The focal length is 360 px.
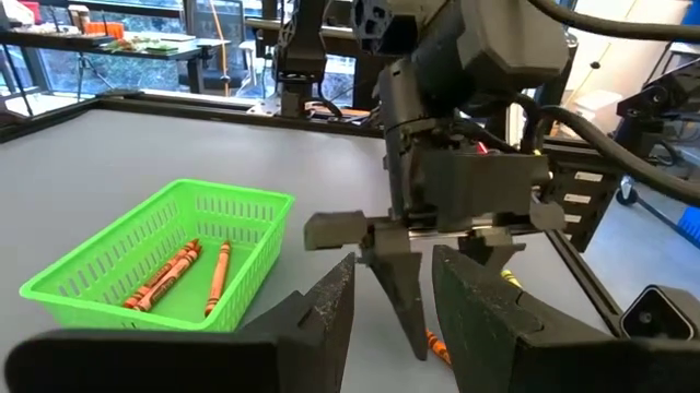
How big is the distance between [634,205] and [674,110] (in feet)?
7.603

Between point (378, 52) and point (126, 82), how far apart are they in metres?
3.711

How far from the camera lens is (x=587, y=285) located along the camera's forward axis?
12.83 inches

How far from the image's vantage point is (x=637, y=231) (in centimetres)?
203.4

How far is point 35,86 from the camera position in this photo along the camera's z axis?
3.147 m

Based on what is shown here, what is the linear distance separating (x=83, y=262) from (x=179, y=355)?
242mm

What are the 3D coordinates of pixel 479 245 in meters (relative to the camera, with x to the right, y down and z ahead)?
(0.085, 0.030, 0.237)

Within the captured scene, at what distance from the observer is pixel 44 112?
0.558 m

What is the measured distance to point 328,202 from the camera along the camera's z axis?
0.421 m

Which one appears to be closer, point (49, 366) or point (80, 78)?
point (49, 366)

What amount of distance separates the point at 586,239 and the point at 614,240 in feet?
5.249

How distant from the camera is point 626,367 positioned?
0.036m

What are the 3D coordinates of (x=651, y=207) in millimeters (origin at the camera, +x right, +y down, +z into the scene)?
(1962, 51, 2305)

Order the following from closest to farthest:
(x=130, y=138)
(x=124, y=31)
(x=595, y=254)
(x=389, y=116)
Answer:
(x=389, y=116) < (x=130, y=138) < (x=595, y=254) < (x=124, y=31)

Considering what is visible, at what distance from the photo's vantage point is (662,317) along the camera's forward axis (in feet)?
0.771

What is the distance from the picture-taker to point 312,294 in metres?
0.072

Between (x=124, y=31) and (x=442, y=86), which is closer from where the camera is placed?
(x=442, y=86)
